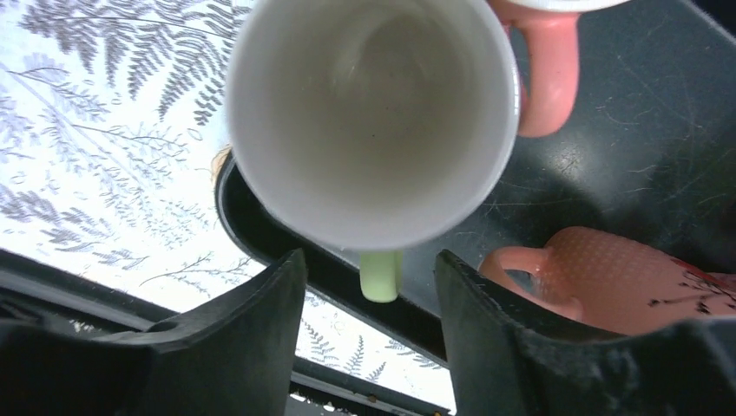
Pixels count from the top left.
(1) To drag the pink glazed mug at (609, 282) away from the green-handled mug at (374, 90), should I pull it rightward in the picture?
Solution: yes
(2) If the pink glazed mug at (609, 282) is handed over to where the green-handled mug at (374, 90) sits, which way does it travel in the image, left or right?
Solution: left
